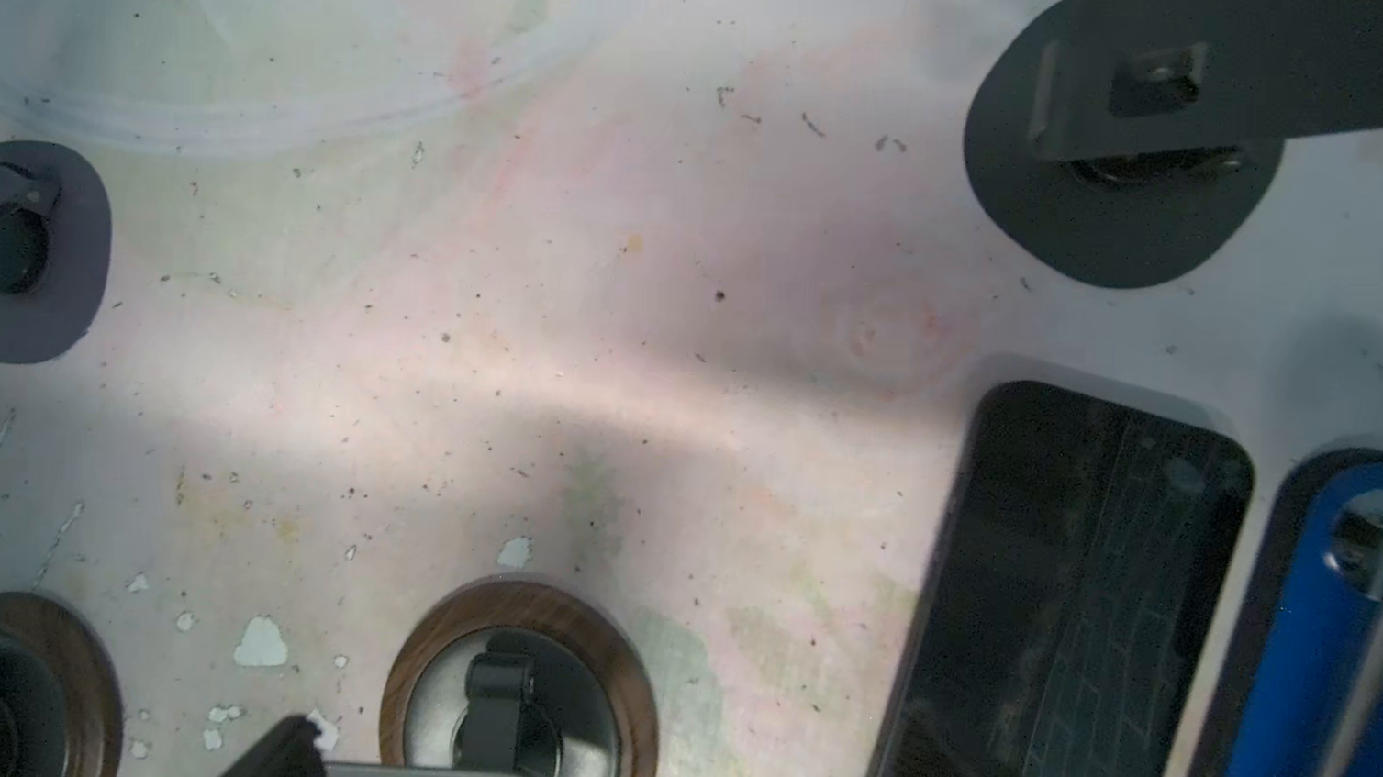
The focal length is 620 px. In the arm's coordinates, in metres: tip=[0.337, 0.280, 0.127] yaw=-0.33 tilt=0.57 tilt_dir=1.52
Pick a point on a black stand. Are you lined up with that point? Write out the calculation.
Black stand: pixel (1139, 107)
Going straight down, the gripper lands at: (652, 576)
Error right in the picture ≈ 0.117 m
Error up in the picture ≈ 0.113 m
Picture right, in the arm's axes = (cos(yaw), sin(yaw)) = (cos(-0.33), sin(-0.33)) = (0.946, -0.324)
Picture up, in the arm's axes = (-sin(yaw), cos(yaw)) = (0.324, 0.946)
Move = error right · picture right + error up · picture up = 0.117 · (0.946, -0.324) + 0.113 · (0.324, 0.946) = (0.147, 0.069) m
Target = tip + move = (0.337, 0.280) + (0.147, 0.069) = (0.484, 0.349) m
Distance to move = √(0.147² + 0.069²) = 0.162 m
Lined up (within 0.02 m)? 0.162 ≥ 0.02, so no
